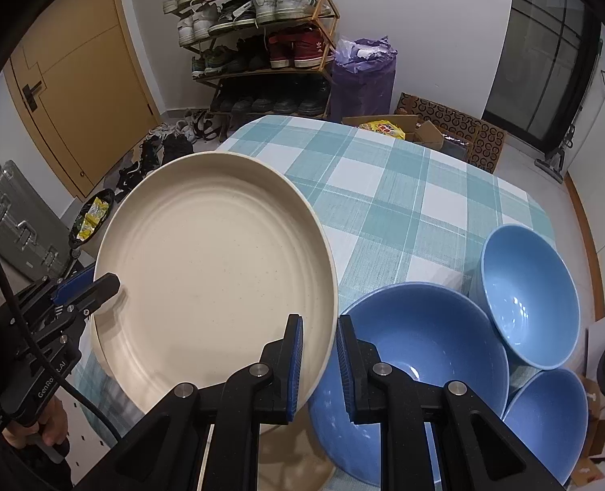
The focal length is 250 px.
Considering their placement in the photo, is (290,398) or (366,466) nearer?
(290,398)

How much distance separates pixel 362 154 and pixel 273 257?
325 millimetres

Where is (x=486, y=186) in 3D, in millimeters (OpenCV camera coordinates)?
(330, -114, 349)

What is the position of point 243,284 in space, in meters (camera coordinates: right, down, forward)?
(-0.038, 0.025, 0.155)

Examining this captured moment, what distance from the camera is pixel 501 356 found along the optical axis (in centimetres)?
13.8

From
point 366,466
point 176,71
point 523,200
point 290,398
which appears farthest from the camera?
point 176,71

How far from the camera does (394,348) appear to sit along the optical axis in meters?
0.213

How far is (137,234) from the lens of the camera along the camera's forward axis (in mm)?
169

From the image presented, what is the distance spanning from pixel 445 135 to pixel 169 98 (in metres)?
1.891

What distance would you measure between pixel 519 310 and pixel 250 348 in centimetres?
31.7

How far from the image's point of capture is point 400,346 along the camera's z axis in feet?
0.697

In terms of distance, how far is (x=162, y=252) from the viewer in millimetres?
167

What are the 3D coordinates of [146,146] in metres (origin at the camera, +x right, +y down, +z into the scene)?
(-0.964, -0.623, 1.218)

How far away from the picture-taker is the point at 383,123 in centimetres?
72.6

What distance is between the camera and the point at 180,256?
0.165 meters

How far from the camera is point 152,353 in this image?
5.80 inches

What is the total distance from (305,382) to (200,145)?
57.16 inches

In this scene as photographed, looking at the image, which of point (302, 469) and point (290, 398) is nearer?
point (290, 398)

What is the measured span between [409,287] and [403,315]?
3.2cm

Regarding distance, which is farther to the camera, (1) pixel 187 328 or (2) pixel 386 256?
(2) pixel 386 256

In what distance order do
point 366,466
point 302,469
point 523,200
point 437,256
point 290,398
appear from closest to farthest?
point 290,398 < point 366,466 < point 302,469 < point 437,256 < point 523,200

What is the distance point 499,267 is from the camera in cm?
23.2

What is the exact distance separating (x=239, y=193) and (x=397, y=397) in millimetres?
152
